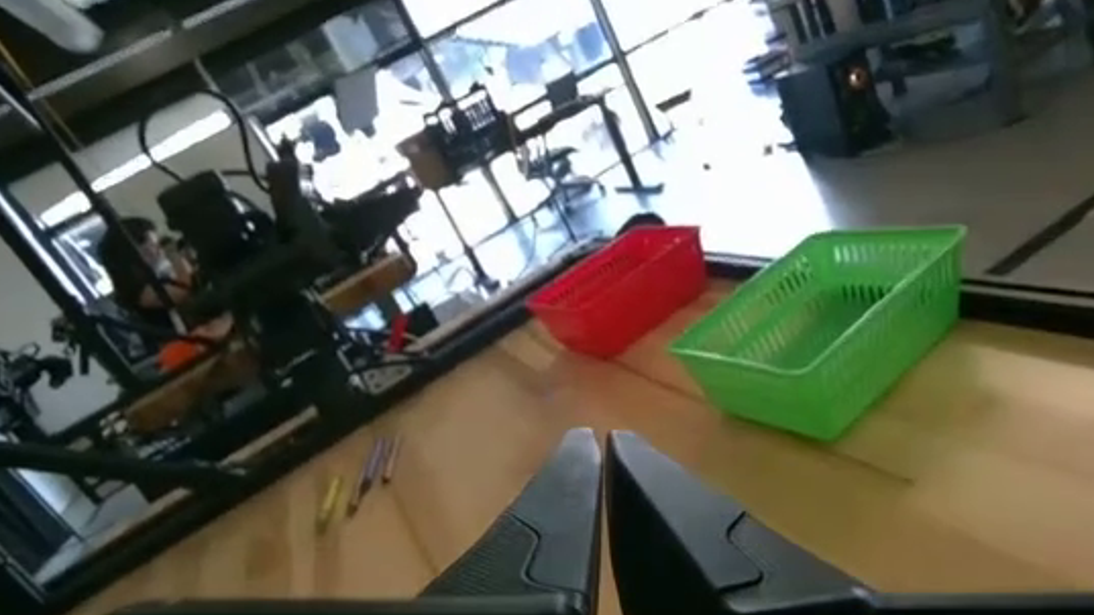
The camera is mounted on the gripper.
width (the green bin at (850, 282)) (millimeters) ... 167
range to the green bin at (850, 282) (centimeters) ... 45.0
